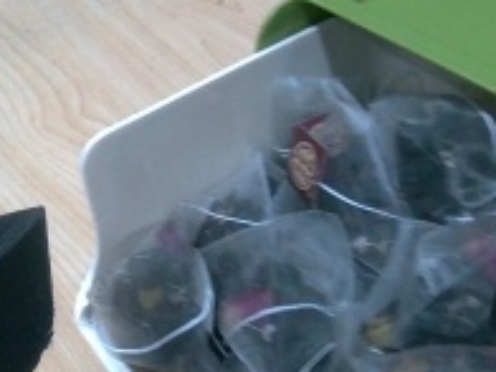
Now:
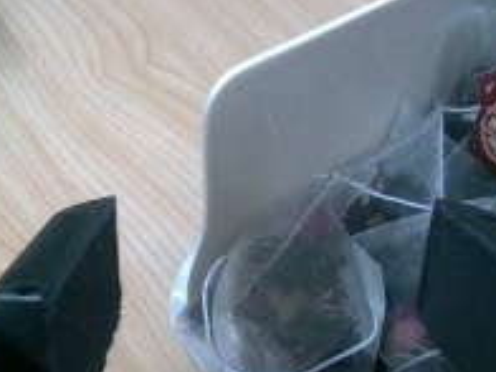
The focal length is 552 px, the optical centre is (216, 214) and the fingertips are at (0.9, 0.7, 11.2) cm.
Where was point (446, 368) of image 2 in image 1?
[253, 332]
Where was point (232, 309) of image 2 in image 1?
[109, 303]
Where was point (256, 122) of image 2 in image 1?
[133, 167]
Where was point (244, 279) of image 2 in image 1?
[120, 282]
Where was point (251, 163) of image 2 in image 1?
[130, 198]
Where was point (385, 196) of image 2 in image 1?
[225, 216]
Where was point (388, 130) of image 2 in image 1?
[238, 166]
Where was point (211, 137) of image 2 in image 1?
[90, 182]
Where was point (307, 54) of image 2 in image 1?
[173, 112]
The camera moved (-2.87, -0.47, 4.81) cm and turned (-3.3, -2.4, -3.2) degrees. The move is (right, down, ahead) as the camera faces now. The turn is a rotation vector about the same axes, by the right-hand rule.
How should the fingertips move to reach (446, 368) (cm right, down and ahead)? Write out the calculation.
Match in image 1: (253, 332)
Lens distortion: small
With the camera's turn undone = (253, 332) rotated by (3.3, 2.4, 3.2) degrees = (270, 302)
Disparity in x = 270 - 446 = -176 px
Pixels from centre = 270 - 216 = 54 px
Depth = (focal length · move right - pixels from centre · move ahead) / disparity = (552 · (-2.87) - 54 · 4.81) / (-176) = (-1584.24 - 259.74) / (-176) = -1843.98 / (-176) = 10.5 cm
Right of the camera = (x - centre x) · depth / focal length = (446 - 216) · 10.5 / 552 = 4.4 cm
Down from the camera = (y - centre y) · depth / focal length = (368 - 214) · 10.5 / 552 = 2.9 cm
From the fingertips = (right, down, depth) - fingertips = (4.4, 2.9, 10.5) - (0.9, 0.7, 11.2) = (3.5, 2.2, -0.7) cm
Between the fingers? no
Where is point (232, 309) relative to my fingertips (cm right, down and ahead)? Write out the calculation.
Match in image 1: (109, 303)
Lens distortion: small
With the camera's turn undone = (109, 303) rotated by (3.3, 2.4, 3.2) degrees = (130, 265)
Disparity in x = 130 - 232 = -102 px
Pixels from centre = 130 - 216 = -86 px
Depth = (focal length · move right - pixels from centre · move ahead) / disparity = (552 · (-2.87) - (-86) · 4.81) / (-102) = (-1584.24 - (-413.66)) / (-102) = -1170.58 / (-102) = 11.5 cm
Right of the camera = (x - centre x) · depth / focal length = (232 - 216) · 11.5 / 552 = 0.3 cm
Down from the camera = (y - centre y) · depth / focal length = (309 - 214) · 11.5 / 552 = 2.0 cm
From the fingertips = (right, down, depth) - fingertips = (0.3, 2.0, 11.5) - (0.9, 0.7, 11.2) = (-0.6, 1.3, 0.3) cm
Between the fingers? maybe
